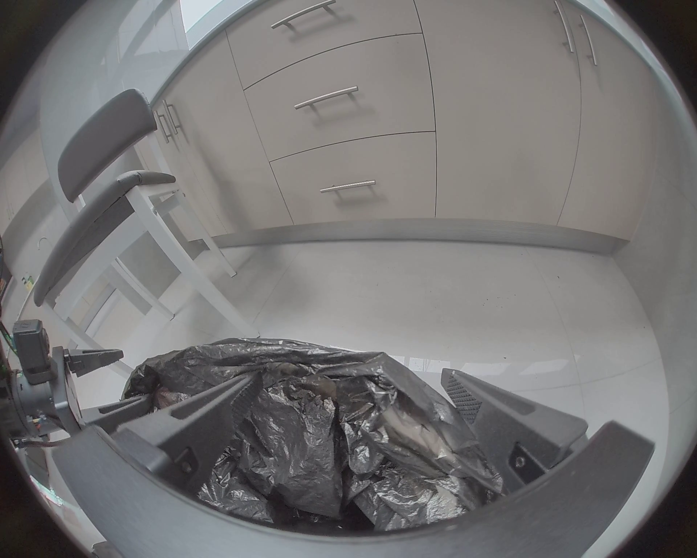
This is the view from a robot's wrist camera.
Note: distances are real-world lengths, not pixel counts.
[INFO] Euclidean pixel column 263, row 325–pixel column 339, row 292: 23 centimeters
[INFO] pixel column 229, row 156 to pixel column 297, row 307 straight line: 53 centimeters
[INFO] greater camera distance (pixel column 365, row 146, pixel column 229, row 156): pixel column 229, row 156
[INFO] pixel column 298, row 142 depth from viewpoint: 41 centimeters
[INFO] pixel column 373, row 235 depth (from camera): 64 centimeters
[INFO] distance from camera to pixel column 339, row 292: 51 centimeters
